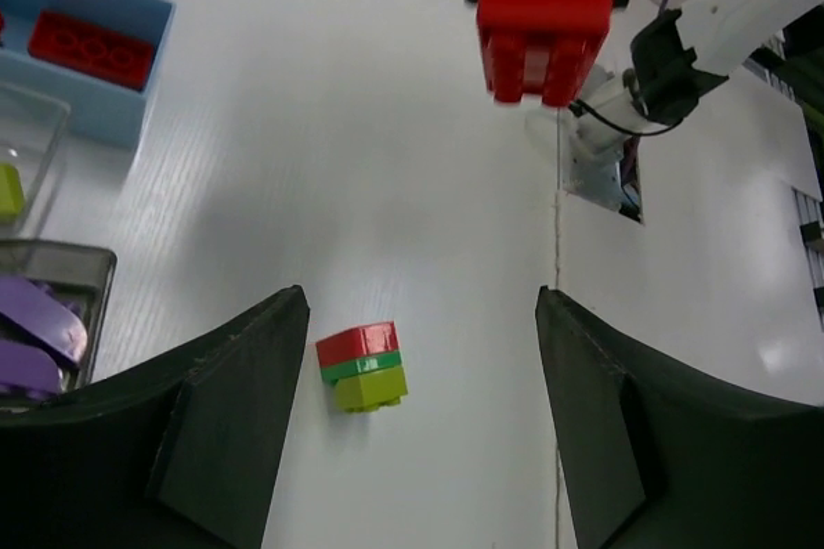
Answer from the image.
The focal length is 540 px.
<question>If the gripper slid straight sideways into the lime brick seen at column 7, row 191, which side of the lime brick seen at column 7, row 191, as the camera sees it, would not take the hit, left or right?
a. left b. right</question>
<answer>a</answer>
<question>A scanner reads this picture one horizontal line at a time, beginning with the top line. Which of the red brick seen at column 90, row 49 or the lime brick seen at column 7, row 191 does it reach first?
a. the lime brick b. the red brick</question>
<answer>b</answer>
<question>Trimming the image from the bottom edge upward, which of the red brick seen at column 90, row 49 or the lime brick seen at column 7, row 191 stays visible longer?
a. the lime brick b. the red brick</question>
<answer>b</answer>
